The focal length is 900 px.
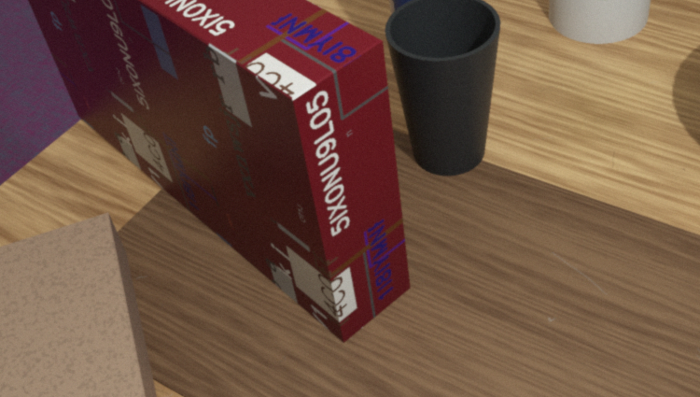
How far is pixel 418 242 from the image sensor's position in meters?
0.573

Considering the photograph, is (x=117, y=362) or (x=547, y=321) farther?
(x=547, y=321)

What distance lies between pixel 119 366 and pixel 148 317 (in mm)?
75

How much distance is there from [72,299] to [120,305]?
0.103 ft

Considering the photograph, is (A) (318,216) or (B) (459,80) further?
(B) (459,80)

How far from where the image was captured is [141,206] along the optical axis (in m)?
0.628

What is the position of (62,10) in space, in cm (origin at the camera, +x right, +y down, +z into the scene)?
(-18.6, -12.1, 57.9)

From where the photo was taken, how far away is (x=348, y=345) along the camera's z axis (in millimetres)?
524

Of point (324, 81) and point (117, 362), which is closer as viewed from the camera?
point (324, 81)

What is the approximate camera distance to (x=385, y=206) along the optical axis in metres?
0.485

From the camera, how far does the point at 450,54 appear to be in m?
0.602

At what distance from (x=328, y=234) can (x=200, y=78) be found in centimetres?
10.4

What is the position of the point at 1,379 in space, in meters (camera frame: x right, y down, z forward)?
(-0.189, 0.098, 0.486)

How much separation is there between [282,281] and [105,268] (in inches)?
4.16

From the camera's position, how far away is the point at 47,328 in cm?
50.7

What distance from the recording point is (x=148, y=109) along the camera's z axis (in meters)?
0.557

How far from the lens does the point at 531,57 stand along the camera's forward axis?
69.1cm
